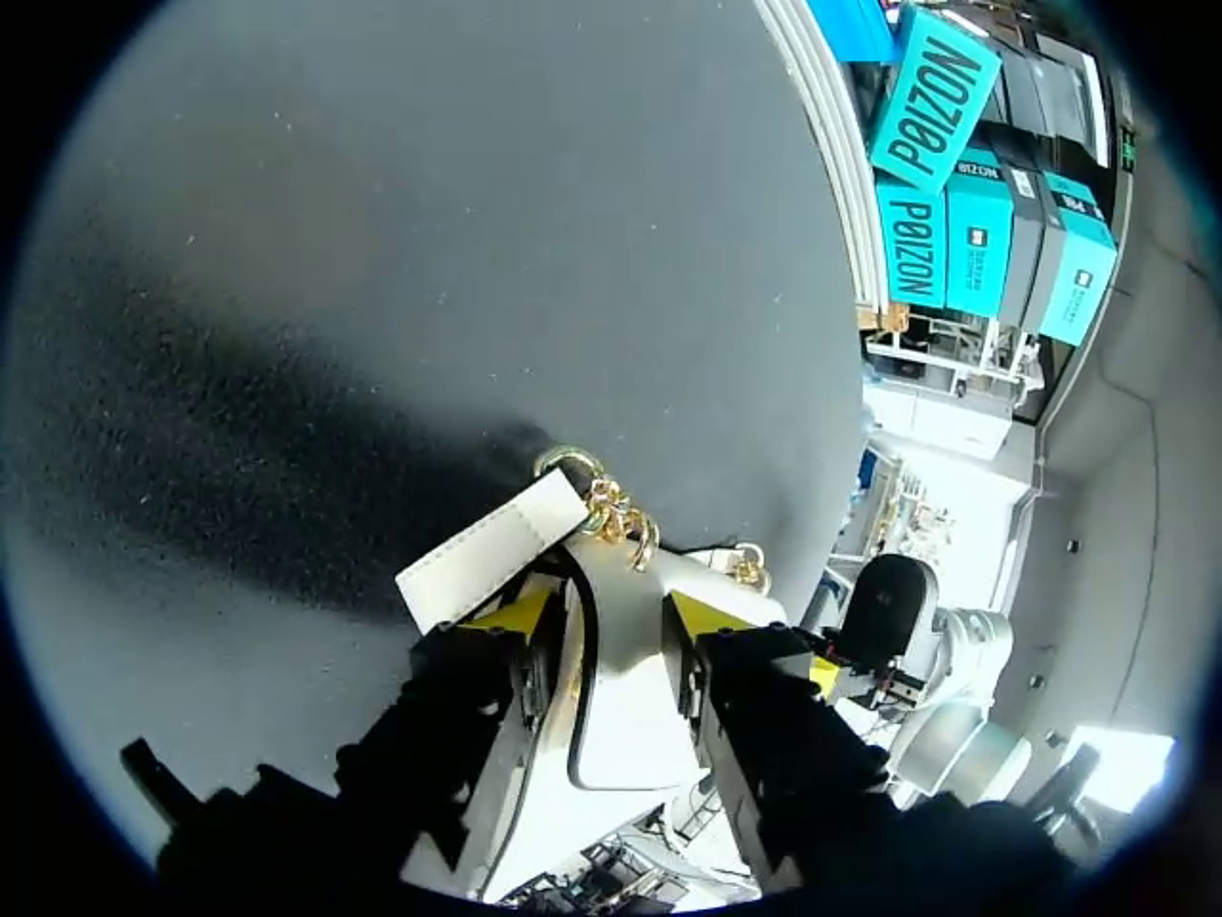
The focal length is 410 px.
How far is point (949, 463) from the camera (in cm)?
342.6
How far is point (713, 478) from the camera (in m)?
0.21
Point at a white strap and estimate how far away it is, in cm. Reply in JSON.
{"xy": [451, 581], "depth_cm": 9.5}
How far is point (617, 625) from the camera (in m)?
0.11
